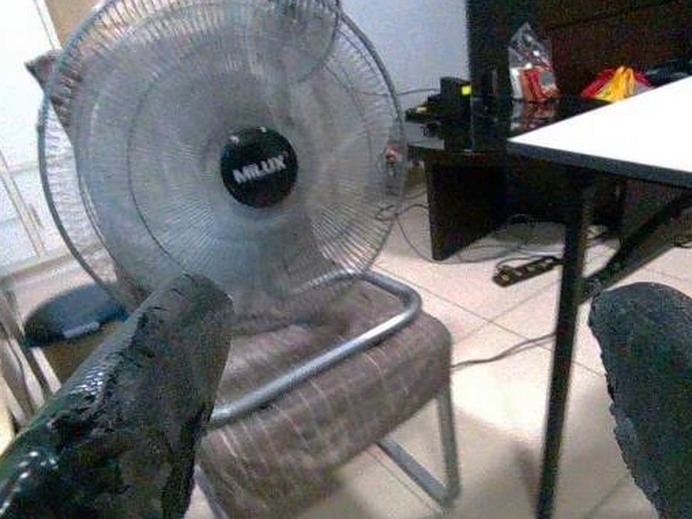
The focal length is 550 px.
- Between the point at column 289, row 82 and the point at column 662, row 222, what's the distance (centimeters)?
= 49.7
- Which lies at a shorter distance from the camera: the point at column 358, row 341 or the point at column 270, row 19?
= point at column 270, row 19
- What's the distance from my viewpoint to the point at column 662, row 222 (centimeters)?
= 67.9
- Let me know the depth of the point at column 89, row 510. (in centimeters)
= 6.1
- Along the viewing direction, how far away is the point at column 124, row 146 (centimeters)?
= 61.1
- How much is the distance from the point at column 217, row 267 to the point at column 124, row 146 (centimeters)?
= 17.3
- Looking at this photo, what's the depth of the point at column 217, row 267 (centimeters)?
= 68.4
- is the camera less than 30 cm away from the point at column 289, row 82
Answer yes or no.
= no
